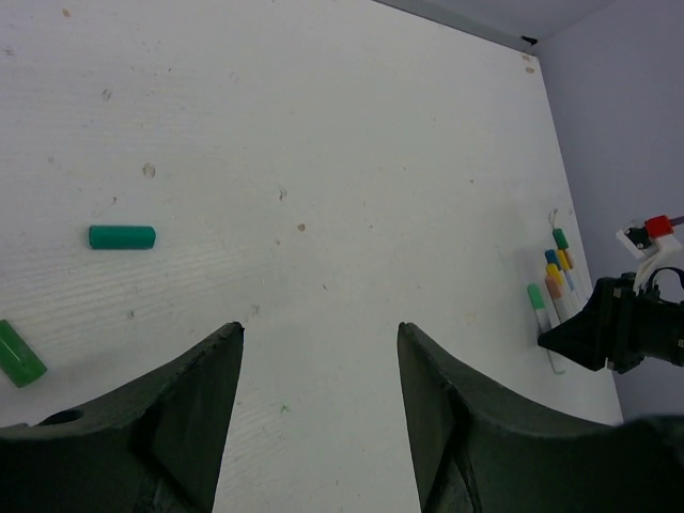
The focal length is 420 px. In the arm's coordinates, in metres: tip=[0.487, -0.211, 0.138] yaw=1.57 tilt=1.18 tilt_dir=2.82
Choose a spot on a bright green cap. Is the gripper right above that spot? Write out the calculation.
Bright green cap: pixel (532, 291)
Going straight down, the gripper lands at: (199, 339)
Offset right in the image: about 0.412 m
Offset up in the image: about 0.071 m
Image right, in the arm's axes = (cos(yaw), sin(yaw)) = (cos(1.57), sin(1.57)) = (0.001, 1.000)
Image up, in the arm's axes = (-sin(yaw), cos(yaw)) = (-1.000, 0.001)
Move = offset right * image right + offset up * image up = 0.412 * (0.001, 1.000) + 0.071 * (-1.000, 0.001) = (-0.071, 0.412) m
Goal = tip + move = (0.487, -0.211) + (-0.071, 0.412) = (0.416, 0.201) m
Length of the move = sqrt((-0.071)^2 + 0.412^2) = 0.418 m
Lined up (within 0.02 m)? 0.418 >= 0.02, so no
